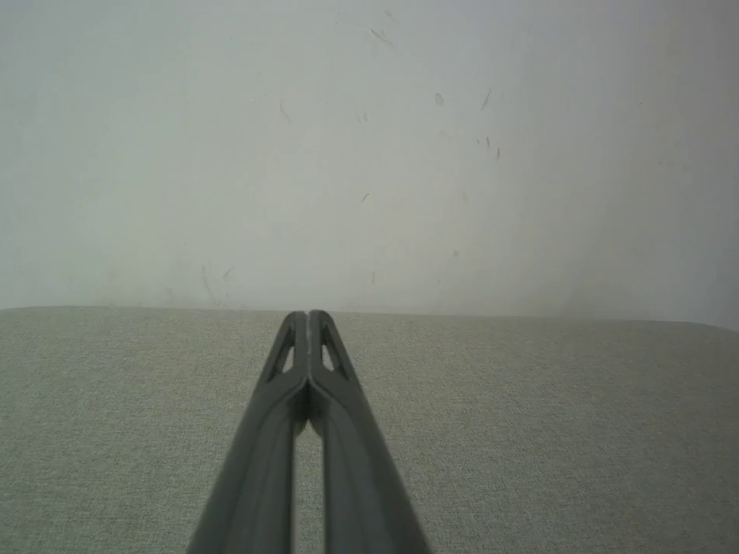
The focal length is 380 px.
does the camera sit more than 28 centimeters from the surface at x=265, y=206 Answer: yes
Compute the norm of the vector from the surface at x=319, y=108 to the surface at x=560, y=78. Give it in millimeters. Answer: It comes to 319 millimeters.
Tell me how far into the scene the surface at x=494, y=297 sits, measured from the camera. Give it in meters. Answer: That's 0.666 meters.
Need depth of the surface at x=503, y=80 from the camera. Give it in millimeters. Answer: About 512 millimeters.
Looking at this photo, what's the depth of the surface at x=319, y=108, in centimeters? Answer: I'd estimate 48.9 centimeters.
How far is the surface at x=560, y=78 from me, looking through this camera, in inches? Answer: It's roughly 20.6 inches from the lens.
